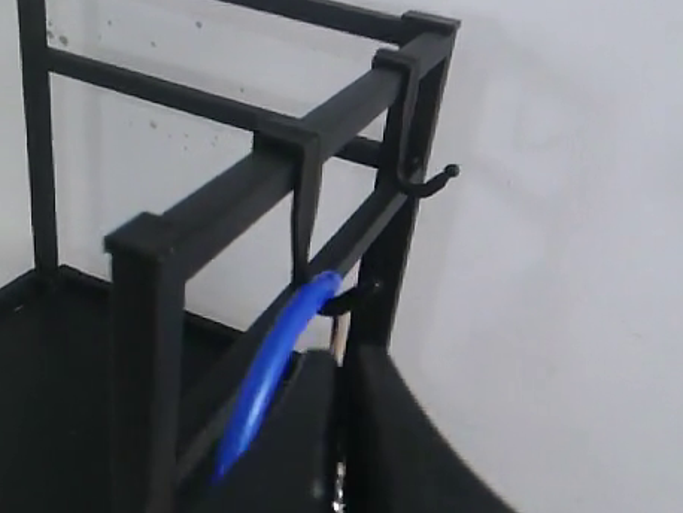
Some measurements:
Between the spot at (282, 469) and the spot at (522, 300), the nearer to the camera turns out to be the spot at (282, 469).
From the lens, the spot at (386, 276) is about 0.366 metres away.
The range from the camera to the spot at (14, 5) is 0.433 metres.
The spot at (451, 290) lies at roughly 0.412 metres from the camera.
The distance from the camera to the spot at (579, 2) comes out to 0.316 metres.
